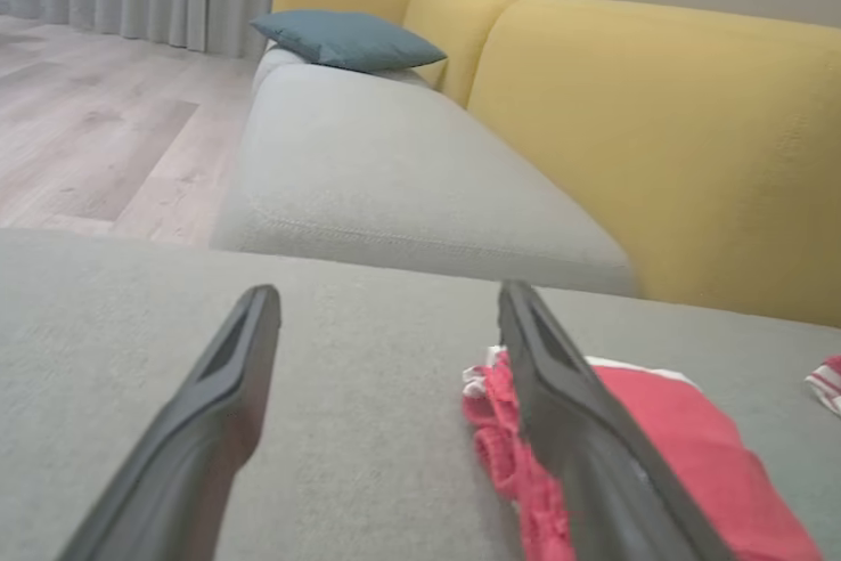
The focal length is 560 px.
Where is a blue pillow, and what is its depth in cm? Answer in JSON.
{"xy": [344, 41], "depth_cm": 166.5}
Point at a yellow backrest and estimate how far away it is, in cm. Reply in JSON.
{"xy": [682, 136], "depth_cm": 77.3}
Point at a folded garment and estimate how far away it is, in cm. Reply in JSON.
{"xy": [682, 435], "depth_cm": 26.2}
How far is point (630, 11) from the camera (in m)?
1.037
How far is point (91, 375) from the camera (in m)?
0.298
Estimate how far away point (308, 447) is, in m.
0.280
